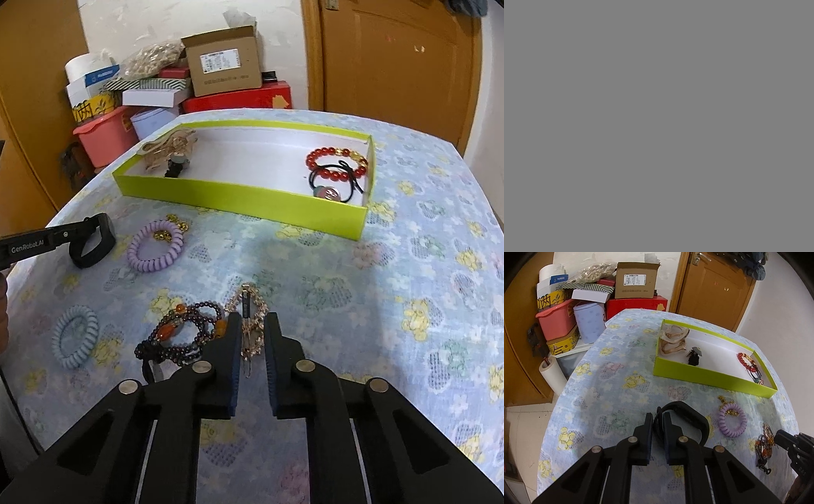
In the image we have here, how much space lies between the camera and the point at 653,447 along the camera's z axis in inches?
4.42

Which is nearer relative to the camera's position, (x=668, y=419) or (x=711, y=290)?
(x=668, y=419)

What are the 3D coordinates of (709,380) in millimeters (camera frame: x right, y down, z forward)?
(77, -7, 165)

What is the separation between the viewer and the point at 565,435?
0.099 meters

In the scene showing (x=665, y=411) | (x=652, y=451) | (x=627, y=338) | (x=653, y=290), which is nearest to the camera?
(x=652, y=451)

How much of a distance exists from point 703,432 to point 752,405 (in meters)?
0.131

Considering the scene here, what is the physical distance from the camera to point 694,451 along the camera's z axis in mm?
65

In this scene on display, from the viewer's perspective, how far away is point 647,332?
0.255 m

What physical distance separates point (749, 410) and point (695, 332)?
0.206m

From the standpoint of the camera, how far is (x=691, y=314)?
886mm

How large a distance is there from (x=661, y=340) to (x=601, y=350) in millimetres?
109

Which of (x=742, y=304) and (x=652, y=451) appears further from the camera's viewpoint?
(x=742, y=304)

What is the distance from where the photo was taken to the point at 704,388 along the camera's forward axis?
172 millimetres

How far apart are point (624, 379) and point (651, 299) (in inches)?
27.68

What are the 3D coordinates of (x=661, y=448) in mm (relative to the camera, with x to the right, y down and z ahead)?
(5, 66, 113)

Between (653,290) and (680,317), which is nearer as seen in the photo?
(680,317)

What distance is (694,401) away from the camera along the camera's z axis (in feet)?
0.508

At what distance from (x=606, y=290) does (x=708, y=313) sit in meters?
0.898

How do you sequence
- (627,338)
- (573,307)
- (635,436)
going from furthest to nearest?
(573,307), (627,338), (635,436)

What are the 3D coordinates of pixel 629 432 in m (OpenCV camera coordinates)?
(-0.029, 0.051, 0.119)

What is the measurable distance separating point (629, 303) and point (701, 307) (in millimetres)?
634

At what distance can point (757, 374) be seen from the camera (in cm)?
22.8

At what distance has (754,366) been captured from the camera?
23.7 centimetres
